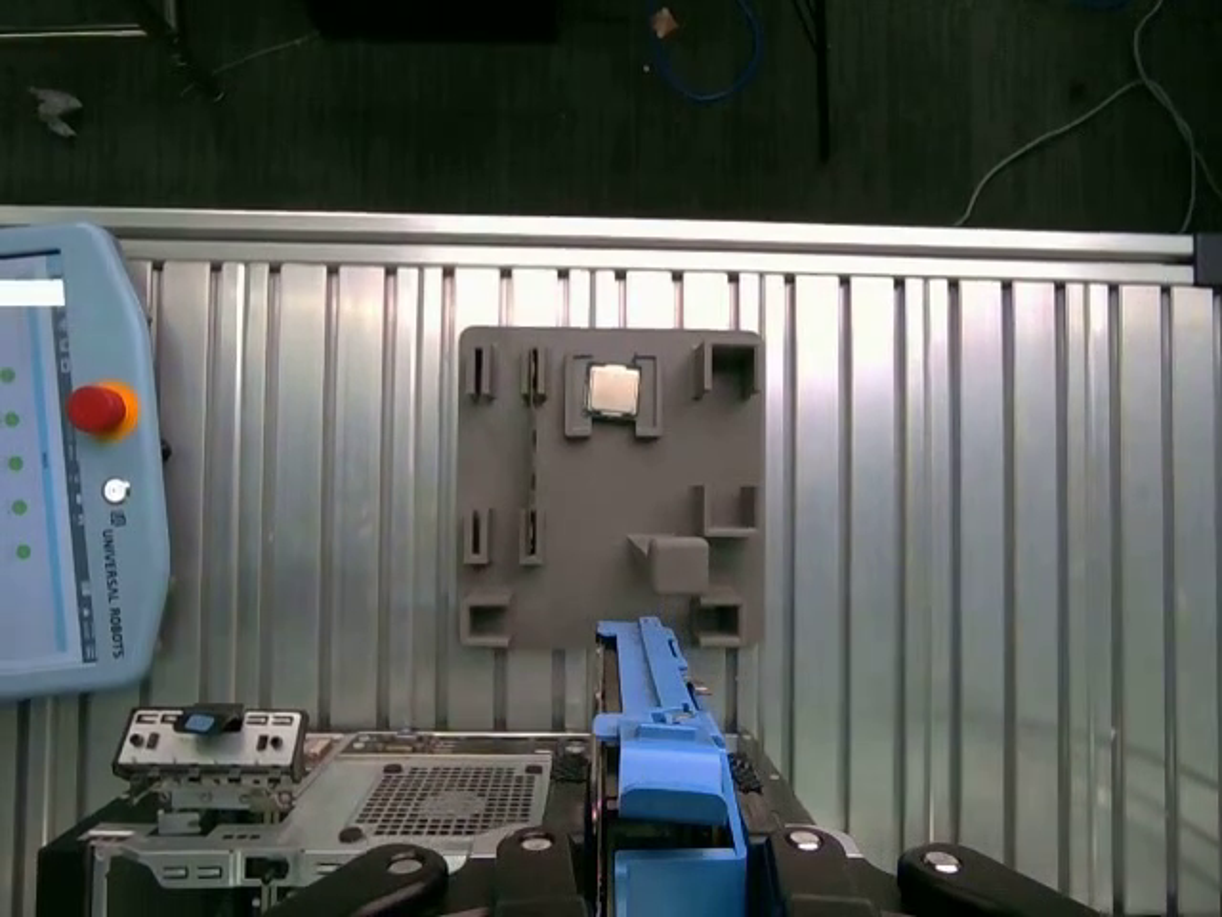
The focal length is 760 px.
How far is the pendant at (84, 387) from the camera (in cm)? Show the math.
Actual span ~ 29.2 cm
Edge pixels: (84, 224), (84, 690)
Span in the image = 690 - 224 = 466 px
Distance = focal length * actual span / span in the image = 760 * 29.2 / 466 = 47.6 cm
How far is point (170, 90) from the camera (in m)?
1.329
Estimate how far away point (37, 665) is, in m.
0.467
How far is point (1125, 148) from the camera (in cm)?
140.5
